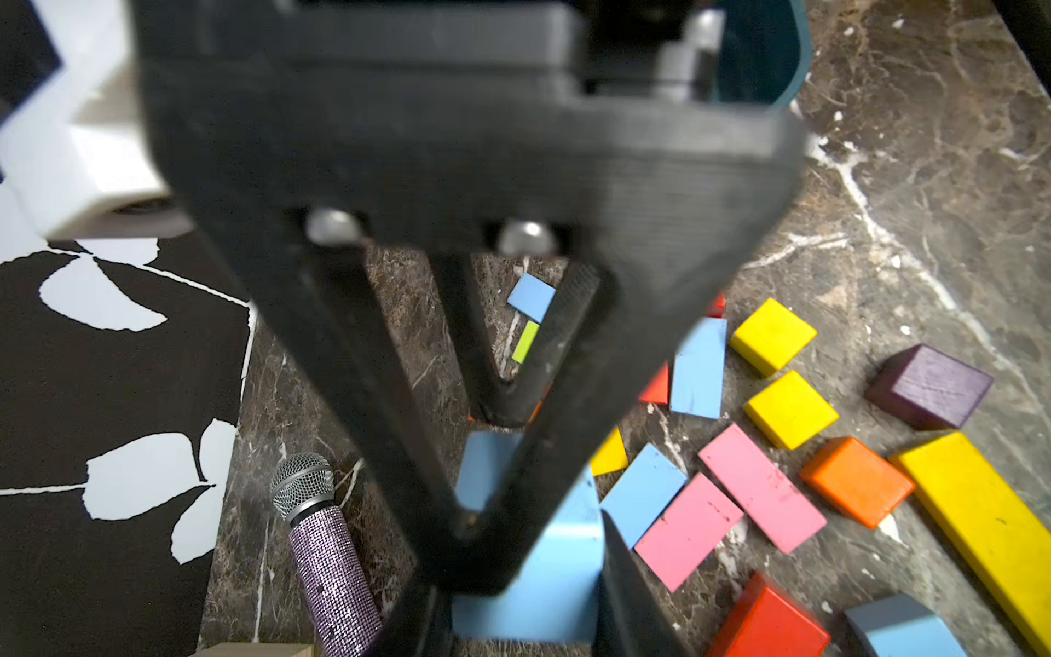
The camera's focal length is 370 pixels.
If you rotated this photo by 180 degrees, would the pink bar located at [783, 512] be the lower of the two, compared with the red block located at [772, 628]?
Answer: Yes
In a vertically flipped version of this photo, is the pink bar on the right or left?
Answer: Right
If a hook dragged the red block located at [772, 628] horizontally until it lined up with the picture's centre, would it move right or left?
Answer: Left
